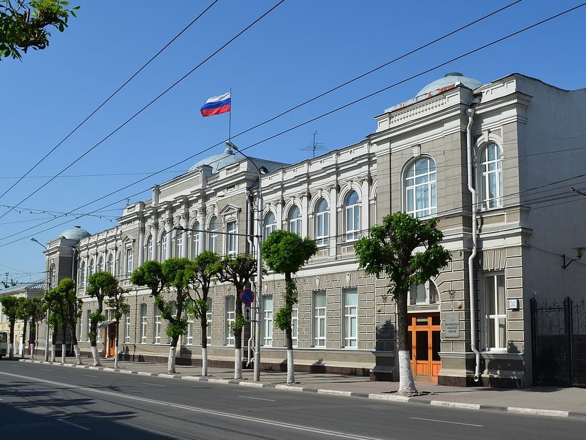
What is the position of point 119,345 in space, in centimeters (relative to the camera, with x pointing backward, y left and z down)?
(-5450, 1385, 1001)

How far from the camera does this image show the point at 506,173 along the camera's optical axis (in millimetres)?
24688

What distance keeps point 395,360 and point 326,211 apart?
31.4 ft

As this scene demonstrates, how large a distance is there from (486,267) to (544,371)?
161 inches

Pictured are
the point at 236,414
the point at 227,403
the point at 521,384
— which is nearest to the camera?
the point at 236,414

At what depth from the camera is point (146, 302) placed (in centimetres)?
5222

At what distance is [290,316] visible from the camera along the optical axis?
28.2 meters

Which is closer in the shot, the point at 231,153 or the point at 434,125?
the point at 434,125

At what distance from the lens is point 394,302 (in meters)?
28.1

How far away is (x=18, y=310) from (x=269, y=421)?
181ft

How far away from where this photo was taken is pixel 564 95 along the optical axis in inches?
1073

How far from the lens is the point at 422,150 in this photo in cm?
2758

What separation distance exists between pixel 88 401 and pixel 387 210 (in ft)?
48.3

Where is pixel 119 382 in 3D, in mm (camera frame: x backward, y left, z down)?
(-28281, 7185, 6744)

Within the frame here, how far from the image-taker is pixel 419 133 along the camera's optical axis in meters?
27.8

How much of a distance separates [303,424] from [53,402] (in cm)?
856

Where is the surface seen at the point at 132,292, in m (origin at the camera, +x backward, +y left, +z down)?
(-54.03, 12.73, 5.74)

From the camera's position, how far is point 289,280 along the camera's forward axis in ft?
93.9

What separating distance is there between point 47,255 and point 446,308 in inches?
2196

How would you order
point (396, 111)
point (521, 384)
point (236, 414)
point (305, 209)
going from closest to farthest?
point (236, 414) → point (521, 384) → point (396, 111) → point (305, 209)

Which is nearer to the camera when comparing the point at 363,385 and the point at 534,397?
the point at 534,397

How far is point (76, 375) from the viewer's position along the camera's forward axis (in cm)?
3409

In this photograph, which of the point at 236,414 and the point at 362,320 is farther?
the point at 362,320
